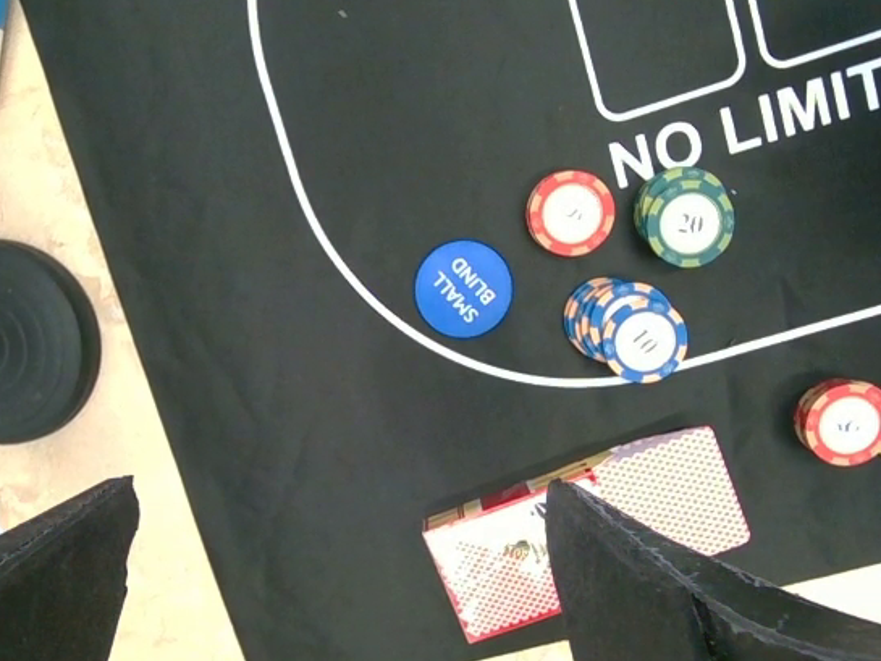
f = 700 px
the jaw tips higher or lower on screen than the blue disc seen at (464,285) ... lower
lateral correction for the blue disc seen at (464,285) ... right
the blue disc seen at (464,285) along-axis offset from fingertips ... 18.7 centimeters
